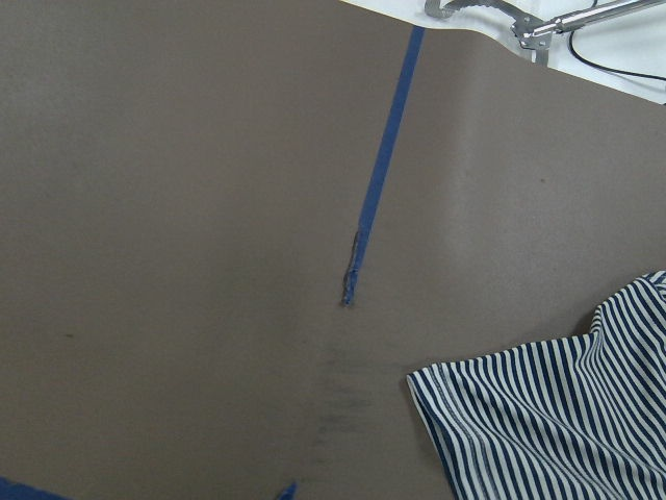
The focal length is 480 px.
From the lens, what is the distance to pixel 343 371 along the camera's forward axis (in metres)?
0.290

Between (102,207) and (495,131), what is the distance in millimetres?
290

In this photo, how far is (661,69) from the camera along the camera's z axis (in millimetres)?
583

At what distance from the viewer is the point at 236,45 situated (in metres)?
0.375

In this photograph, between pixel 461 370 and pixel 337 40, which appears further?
pixel 337 40

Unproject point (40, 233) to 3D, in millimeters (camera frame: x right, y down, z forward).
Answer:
(-181, -12, 297)

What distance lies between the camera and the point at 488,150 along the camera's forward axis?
369 millimetres

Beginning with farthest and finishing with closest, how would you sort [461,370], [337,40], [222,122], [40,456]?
[337,40]
[222,122]
[461,370]
[40,456]

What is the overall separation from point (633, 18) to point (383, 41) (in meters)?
0.423

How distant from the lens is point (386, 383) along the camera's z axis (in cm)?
29.1

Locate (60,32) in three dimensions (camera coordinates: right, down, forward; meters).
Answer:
(-0.202, -0.163, 0.358)

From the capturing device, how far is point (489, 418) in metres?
0.292

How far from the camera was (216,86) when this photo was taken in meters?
0.357

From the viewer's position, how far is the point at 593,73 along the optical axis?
56.1 centimetres

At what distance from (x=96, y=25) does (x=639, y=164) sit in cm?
43.6

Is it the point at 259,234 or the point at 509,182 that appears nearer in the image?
the point at 259,234

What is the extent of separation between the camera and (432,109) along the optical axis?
37.7 cm

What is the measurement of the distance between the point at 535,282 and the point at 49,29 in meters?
0.396

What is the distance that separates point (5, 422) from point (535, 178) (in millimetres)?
374

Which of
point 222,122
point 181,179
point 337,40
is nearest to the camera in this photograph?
point 181,179

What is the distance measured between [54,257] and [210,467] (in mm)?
156

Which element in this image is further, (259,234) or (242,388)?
(259,234)

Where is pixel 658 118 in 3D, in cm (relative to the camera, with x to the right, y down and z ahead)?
(27.5, -11.4, 40.7)
